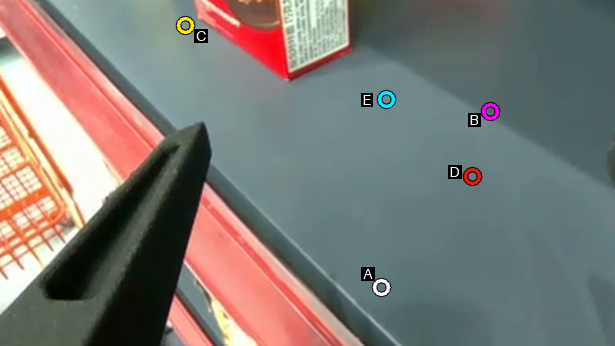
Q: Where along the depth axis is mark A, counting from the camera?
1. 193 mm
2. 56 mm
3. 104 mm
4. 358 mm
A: 1
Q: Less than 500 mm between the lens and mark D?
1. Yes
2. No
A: 1
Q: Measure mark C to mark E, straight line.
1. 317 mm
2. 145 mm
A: 2
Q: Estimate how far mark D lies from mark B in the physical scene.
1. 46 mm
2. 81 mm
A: 1
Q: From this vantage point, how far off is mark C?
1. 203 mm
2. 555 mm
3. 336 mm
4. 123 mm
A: 3
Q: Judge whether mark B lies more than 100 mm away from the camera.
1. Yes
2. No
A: 1
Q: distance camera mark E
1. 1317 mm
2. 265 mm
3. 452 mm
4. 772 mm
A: 2
